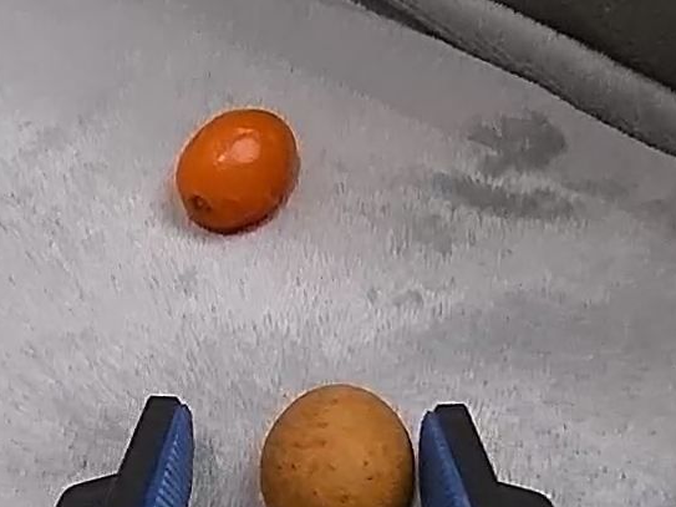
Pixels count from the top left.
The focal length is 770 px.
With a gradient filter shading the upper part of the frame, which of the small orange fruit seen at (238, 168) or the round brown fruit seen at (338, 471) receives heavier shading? the small orange fruit
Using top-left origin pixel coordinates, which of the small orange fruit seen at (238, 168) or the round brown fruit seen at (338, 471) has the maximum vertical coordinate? the round brown fruit
